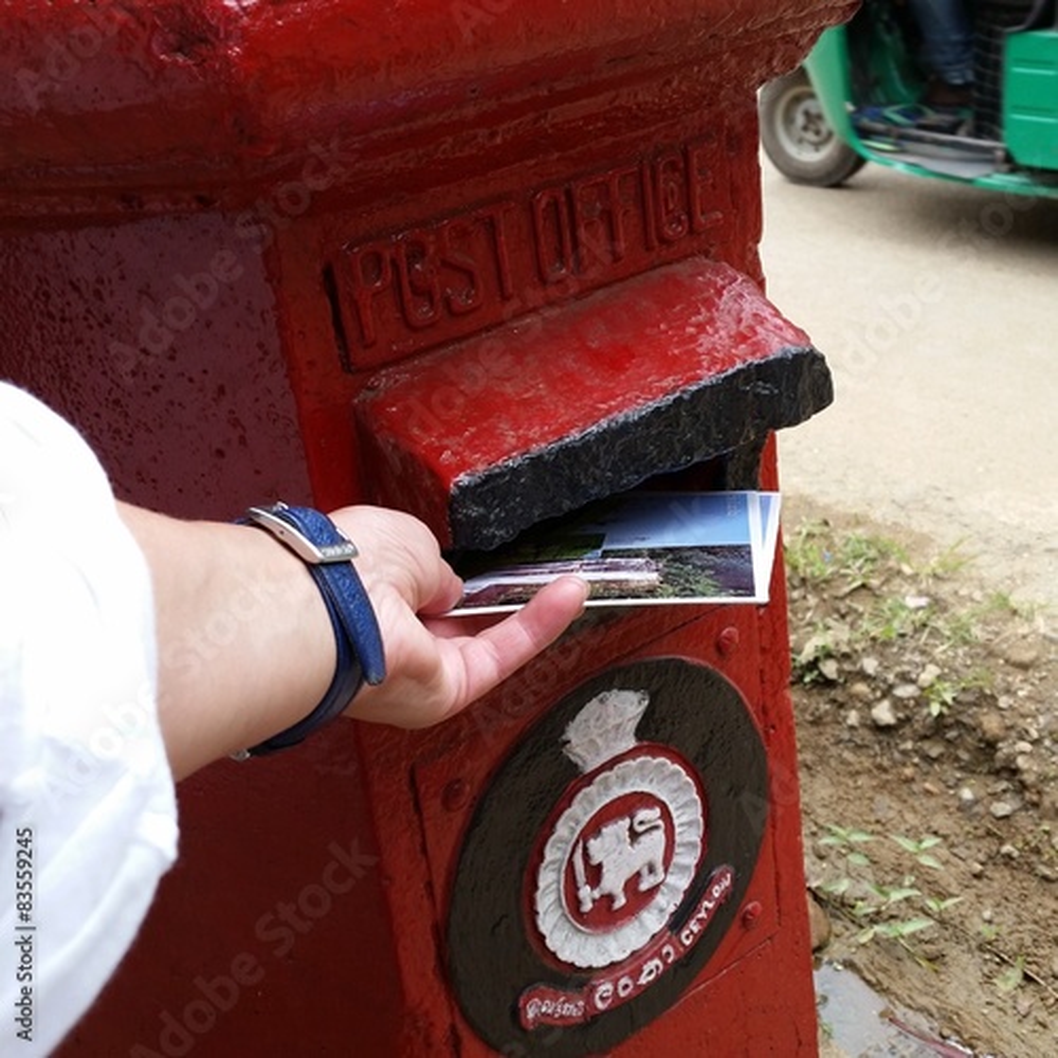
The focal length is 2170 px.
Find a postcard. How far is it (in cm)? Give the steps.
Pixel: (635, 555)
Edge pixels: (458, 572), (775, 538)
Span in the image = √((775 − 458)² + (572 − 538)²) = 319 px
Actual span ≈ 12.4 cm
Depth = focal length × actual span ÷ span in the image = 2170 × 12.4 ÷ 319 = 84.4 cm
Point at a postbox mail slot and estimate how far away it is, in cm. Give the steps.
Pixel: (585, 403)
Edge pixels: (369, 470), (805, 335)
Span in the image = √((805 − 369)² + (470 − 335)²) = 456 px
Actual span ≈ 17.2 cm
Depth = focal length × actual span ÷ span in the image = 2170 × 17.2 ÷ 456 = 81.9 cm
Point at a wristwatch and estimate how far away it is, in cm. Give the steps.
Pixel: (339, 606)
Edge pixels: (316, 511), (337, 716)
Span in the image = √((337 − 316)² + (716 − 511)²) = 206 px
Actual span ≈ 6.9 cm
Depth = focal length × actual span ÷ span in the image = 2170 × 6.9 ÷ 206 = 72.7 cm
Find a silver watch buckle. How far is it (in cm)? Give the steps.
Pixel: (301, 538)
Edge pixels: (246, 513), (348, 561)
Span in the image = √((348 − 246)² + (561 − 513)²) = 113 px
Actual span ≈ 3.8 cm
Depth = focal length × actual span ÷ span in the image = 2170 × 3.8 ÷ 113 = 73.0 cm
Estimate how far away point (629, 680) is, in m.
0.925
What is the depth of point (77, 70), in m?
0.698
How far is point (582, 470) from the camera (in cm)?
80.4
